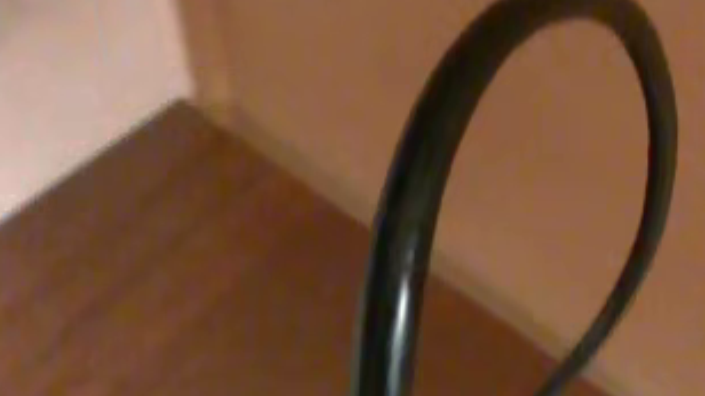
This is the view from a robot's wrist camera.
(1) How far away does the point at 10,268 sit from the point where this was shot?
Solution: I'd say 18.6 in.
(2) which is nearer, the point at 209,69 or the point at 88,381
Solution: The closer one is the point at 88,381.
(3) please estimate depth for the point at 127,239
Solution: Looks like 19.3 in.
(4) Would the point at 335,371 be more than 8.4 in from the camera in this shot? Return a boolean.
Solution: True
